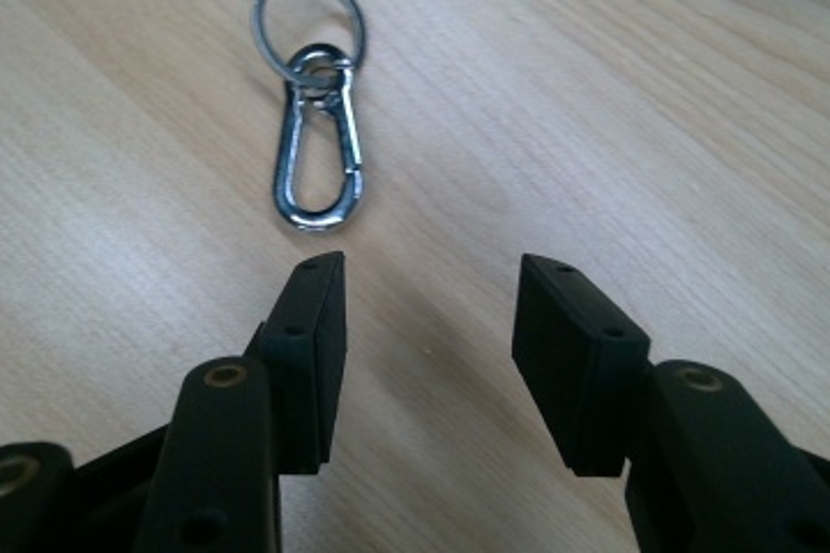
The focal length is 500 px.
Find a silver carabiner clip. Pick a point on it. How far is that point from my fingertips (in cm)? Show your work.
Where the fingertips would meet: pixel (430, 314), depth ~ 11.2 cm
Silver carabiner clip: pixel (328, 100), depth ~ 13.0 cm
Forward = object depth - fingertip depth = 13.0 - 11.2 = 1.8 cm
Right of the fingertips ~ -2.5 cm
Down from the fingertips ~ -5.5 cm
Straight-line distance = sqrt(forward**2 + right**2 + down**2) = sqrt(1.8**2 + (-2.5)**2 + (-5.5)**2) = 6.3 cm
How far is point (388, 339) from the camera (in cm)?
12.7
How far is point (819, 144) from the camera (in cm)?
13.2
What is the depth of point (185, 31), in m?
0.134
